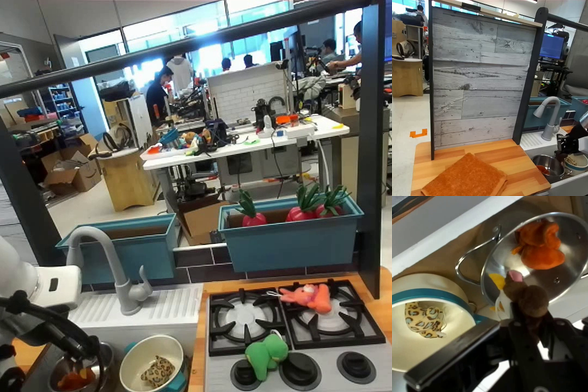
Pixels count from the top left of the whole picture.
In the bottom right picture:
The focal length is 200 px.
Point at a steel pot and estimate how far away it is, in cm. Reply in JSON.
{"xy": [570, 275], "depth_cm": 24.3}
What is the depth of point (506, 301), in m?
0.161
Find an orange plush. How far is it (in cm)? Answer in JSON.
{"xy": [542, 257], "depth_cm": 21.5}
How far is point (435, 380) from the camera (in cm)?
8.4
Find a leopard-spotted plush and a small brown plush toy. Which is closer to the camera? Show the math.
Leopard-spotted plush: at (423, 321), depth ≈ 24.4 cm
Small brown plush toy: at (533, 301), depth ≈ 14.2 cm
Compare the depths: 14.2 < 24.4
Answer: small brown plush toy
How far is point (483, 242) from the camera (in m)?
0.230
